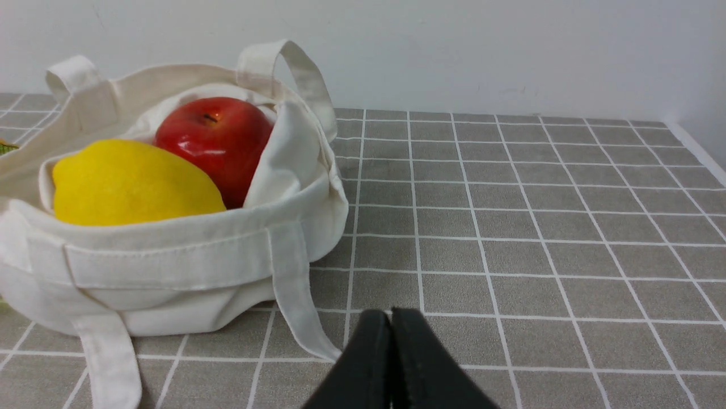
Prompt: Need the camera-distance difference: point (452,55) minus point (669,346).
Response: 213 millimeters

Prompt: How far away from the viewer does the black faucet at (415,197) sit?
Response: Can't see any black faucet

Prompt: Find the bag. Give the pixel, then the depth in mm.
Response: (170,267), 259 millimeters

